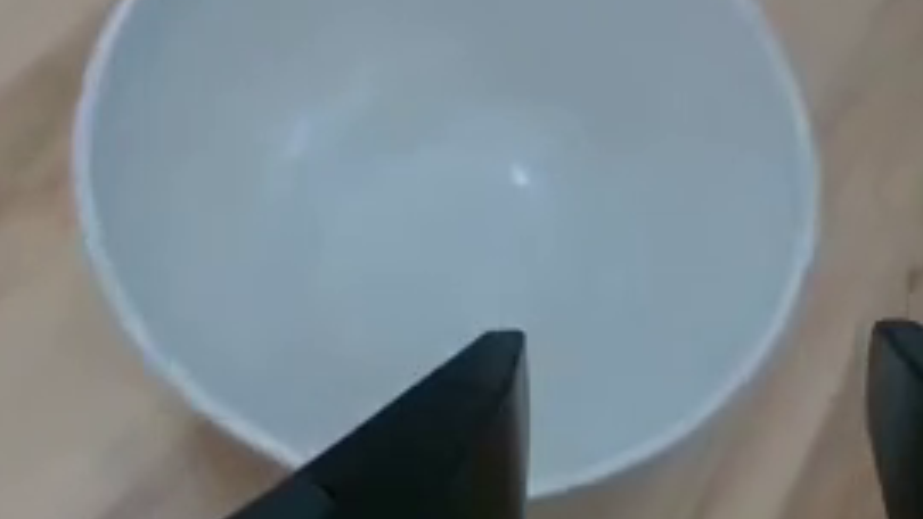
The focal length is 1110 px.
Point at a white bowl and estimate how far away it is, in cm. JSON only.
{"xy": [446, 155], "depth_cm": 29.5}
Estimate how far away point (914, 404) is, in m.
0.093
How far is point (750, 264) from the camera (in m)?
0.242
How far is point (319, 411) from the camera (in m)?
0.237
